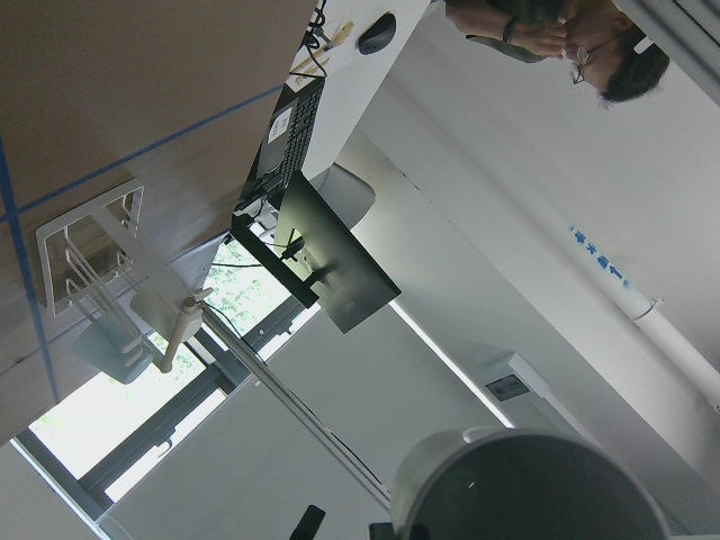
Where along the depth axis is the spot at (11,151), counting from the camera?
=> approximately 446 mm
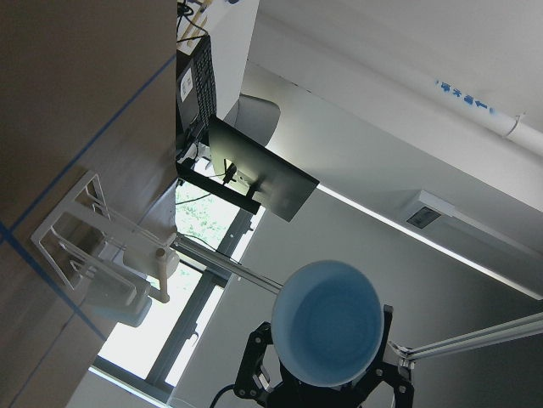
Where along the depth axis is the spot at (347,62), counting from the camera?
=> approximately 2399 mm
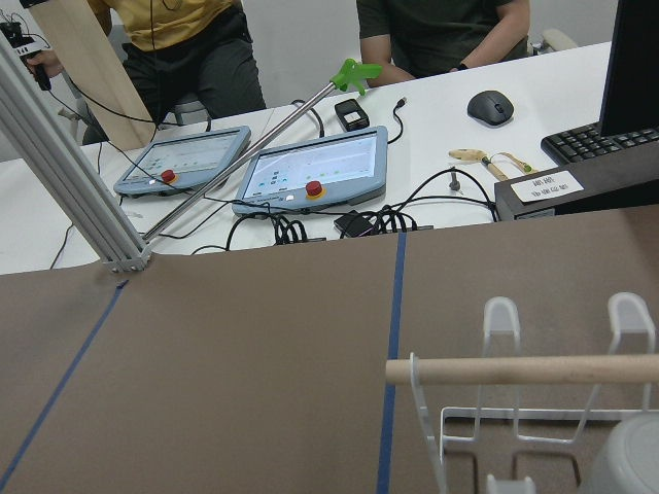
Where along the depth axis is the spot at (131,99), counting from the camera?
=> approximately 1290 mm
